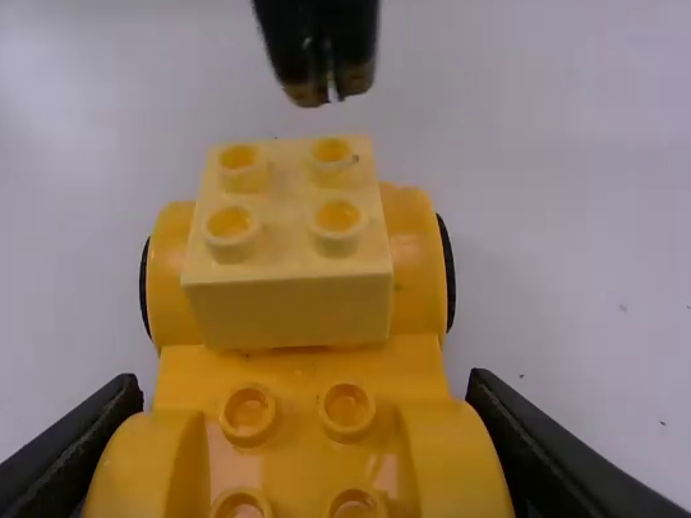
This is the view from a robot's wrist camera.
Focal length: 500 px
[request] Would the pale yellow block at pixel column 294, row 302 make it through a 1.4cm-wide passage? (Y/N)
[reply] N
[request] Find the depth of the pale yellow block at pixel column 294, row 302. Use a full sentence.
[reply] From where the picture was taken, the pale yellow block at pixel column 294, row 302 is about 8.2cm away.
